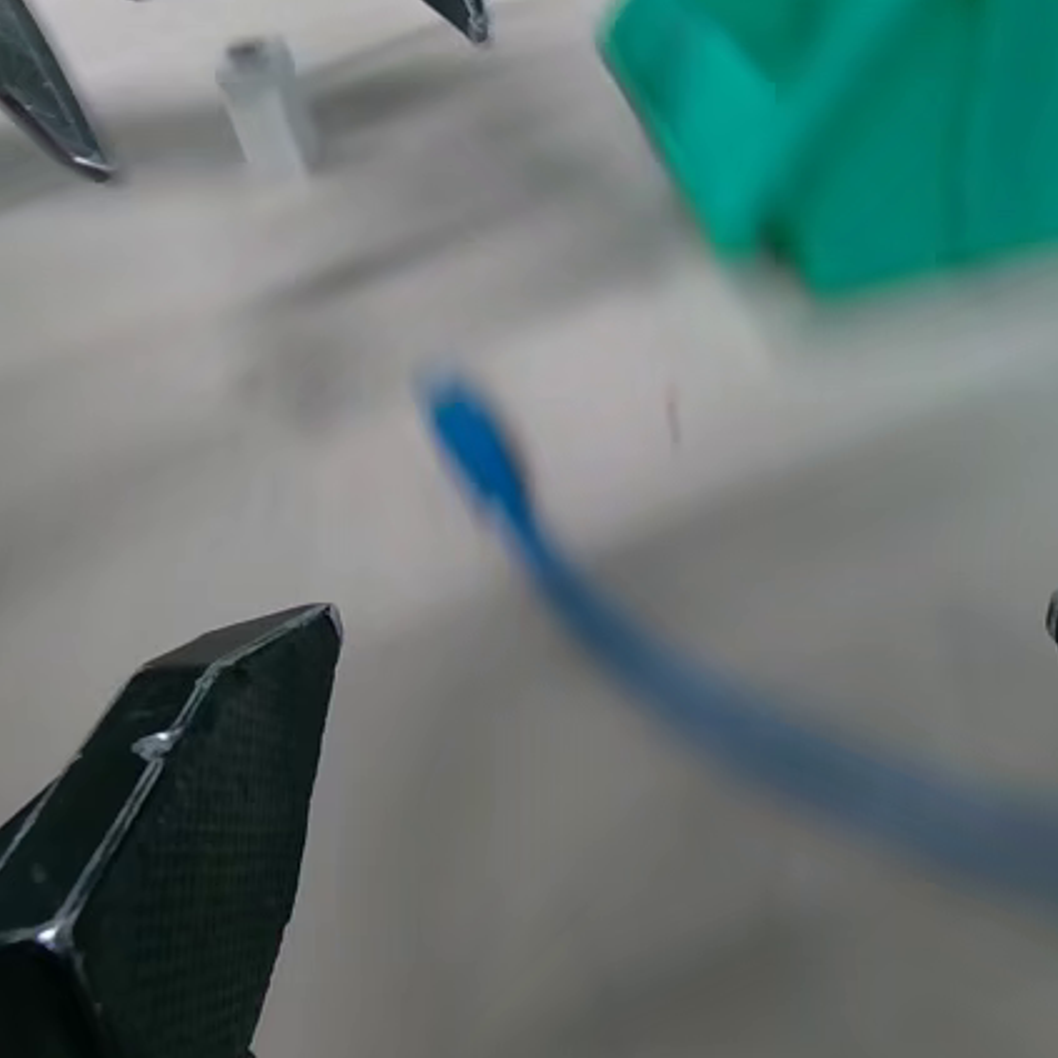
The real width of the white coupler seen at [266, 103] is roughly 0.9 inches.
